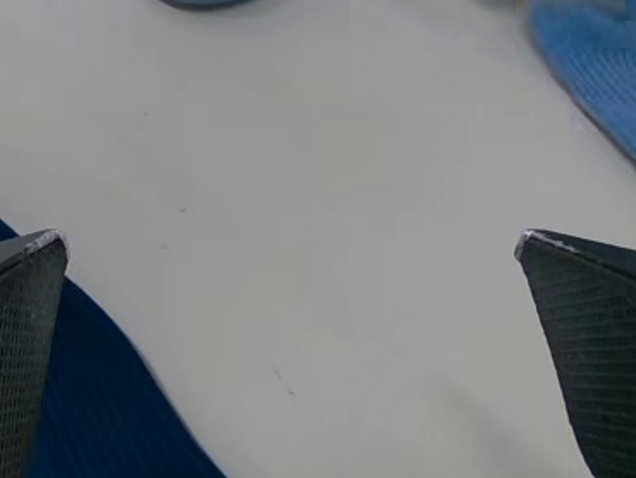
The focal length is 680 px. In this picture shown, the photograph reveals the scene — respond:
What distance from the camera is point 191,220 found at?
0.233 metres

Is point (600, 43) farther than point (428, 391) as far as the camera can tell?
Yes

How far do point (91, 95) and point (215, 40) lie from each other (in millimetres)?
62

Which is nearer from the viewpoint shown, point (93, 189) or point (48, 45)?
point (93, 189)

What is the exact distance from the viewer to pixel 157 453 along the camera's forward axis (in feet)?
0.591

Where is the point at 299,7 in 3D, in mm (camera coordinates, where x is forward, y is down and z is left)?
(308, -108, 8)

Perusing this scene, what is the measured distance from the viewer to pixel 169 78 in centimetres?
27.9

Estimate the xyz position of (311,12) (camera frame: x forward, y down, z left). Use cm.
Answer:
(30.6, -10.5, 0.3)

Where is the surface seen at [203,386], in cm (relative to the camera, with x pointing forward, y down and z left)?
(19.7, 4.3, 3.4)

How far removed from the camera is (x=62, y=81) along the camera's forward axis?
0.909 feet

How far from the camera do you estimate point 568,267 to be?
95mm

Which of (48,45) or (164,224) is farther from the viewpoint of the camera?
(48,45)

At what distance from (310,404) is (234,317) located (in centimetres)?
3.6

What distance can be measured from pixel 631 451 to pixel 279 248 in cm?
15.4

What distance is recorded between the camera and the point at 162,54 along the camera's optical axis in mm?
289

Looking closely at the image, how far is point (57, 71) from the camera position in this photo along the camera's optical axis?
0.282m

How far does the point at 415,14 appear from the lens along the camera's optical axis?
303mm

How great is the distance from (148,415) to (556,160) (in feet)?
0.550

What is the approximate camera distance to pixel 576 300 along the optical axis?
94 millimetres

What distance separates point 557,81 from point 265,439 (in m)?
0.185

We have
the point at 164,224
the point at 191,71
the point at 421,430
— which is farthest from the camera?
the point at 191,71

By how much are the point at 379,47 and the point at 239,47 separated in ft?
0.200

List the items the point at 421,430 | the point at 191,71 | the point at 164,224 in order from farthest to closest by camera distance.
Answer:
1. the point at 191,71
2. the point at 164,224
3. the point at 421,430
